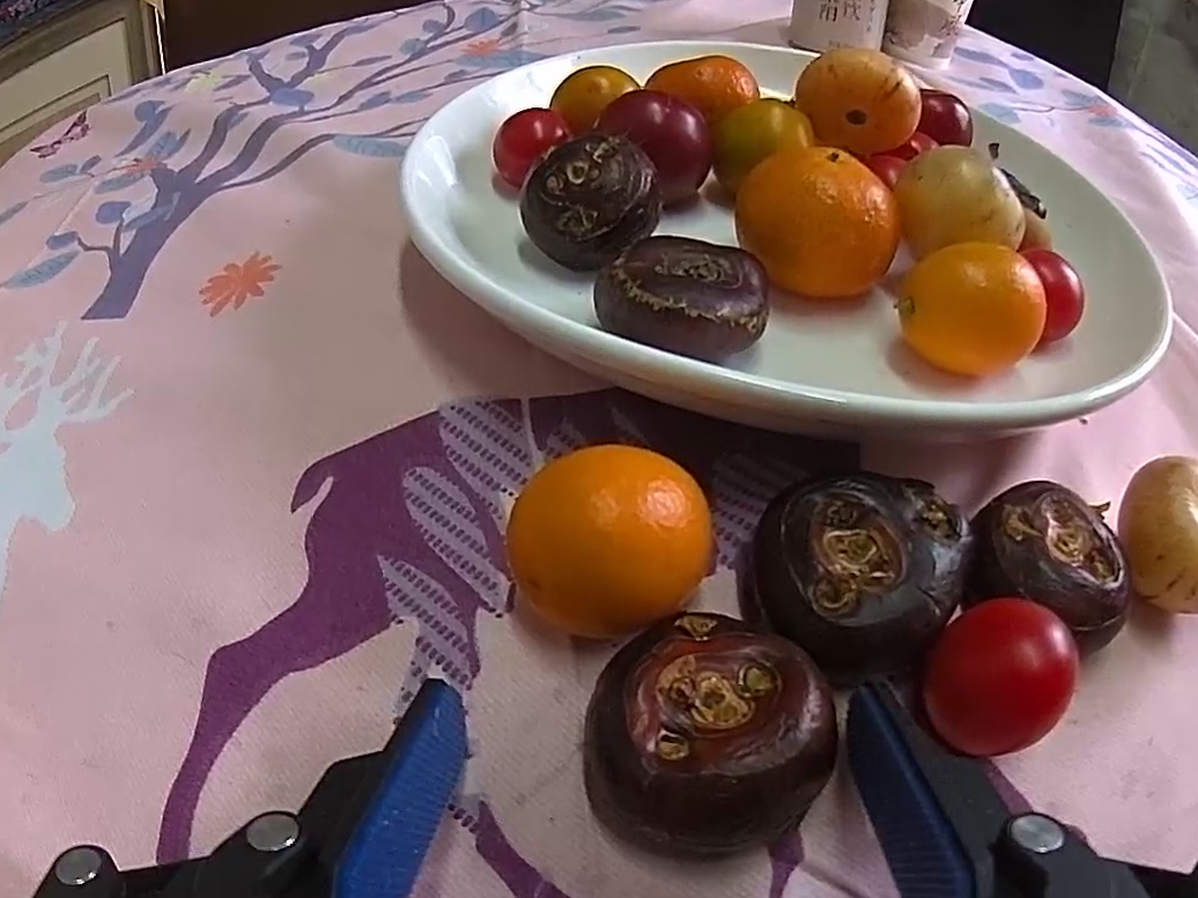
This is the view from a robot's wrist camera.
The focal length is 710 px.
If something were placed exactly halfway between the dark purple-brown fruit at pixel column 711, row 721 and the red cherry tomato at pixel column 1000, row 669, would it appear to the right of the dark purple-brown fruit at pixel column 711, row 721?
yes
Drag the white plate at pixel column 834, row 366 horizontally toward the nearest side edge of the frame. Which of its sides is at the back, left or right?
left
